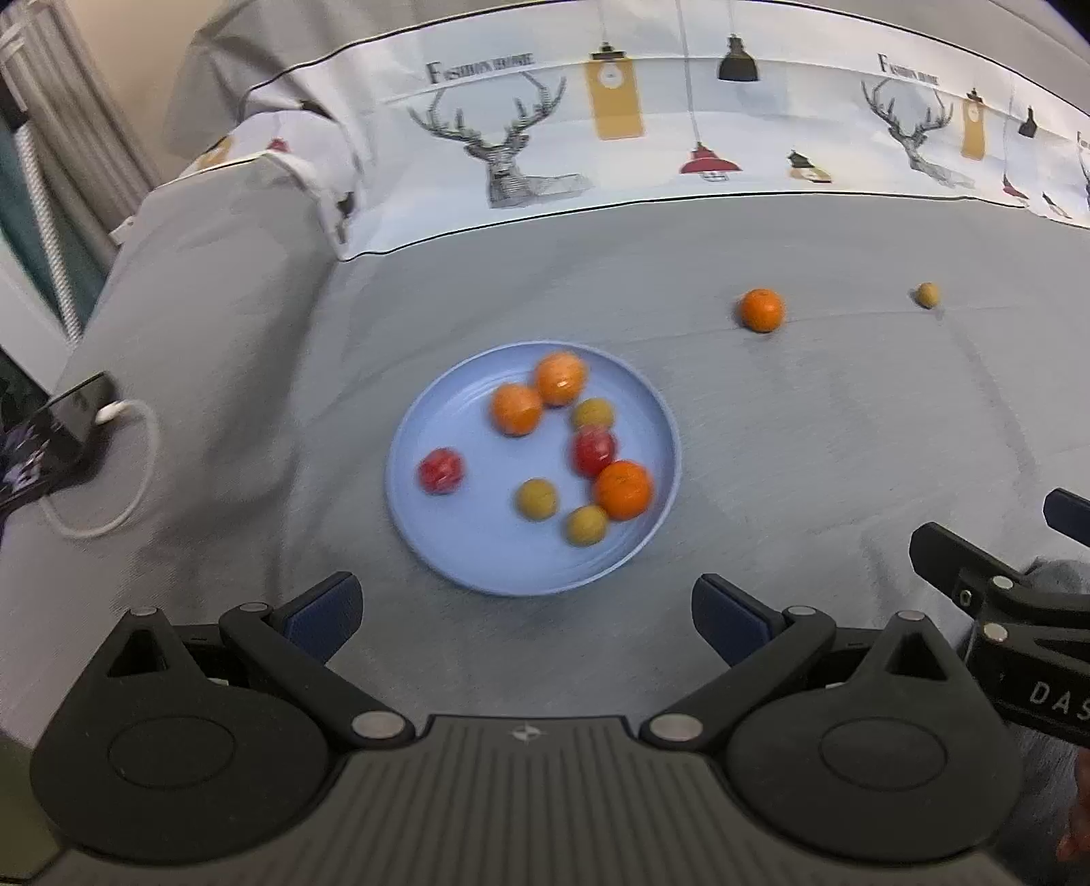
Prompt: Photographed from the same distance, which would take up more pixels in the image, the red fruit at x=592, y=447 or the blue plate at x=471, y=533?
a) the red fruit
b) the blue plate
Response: b)

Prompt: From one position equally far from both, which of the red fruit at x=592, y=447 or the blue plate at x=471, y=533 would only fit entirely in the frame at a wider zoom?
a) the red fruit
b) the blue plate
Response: b)

